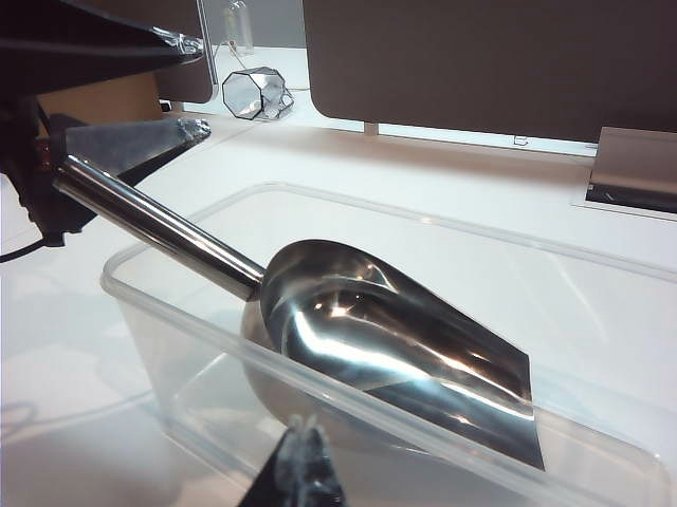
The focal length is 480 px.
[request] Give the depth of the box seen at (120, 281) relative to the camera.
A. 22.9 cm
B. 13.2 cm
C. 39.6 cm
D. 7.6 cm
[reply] A.
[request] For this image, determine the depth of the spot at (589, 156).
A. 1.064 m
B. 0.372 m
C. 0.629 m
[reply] C.
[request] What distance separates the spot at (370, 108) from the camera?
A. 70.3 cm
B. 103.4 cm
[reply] A.
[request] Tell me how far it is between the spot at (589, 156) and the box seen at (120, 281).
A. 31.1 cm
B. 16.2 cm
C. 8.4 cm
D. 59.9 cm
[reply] D.
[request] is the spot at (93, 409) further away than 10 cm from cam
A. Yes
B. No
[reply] A.
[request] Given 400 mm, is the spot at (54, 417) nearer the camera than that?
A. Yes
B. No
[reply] A.
